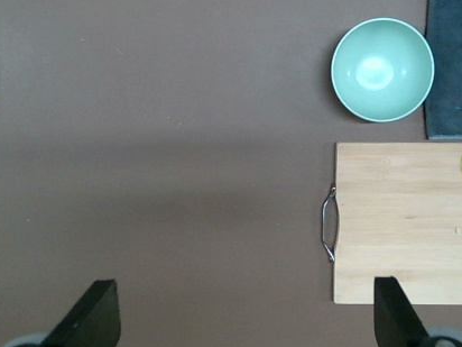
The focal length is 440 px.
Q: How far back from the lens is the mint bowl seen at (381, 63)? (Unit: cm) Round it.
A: 60 centimeters
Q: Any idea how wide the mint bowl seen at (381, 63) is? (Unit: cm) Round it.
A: 13 centimeters
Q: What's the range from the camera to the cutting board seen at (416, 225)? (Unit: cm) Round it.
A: 62 centimeters
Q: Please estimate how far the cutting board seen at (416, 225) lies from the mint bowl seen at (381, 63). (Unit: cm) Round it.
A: 24 centimeters
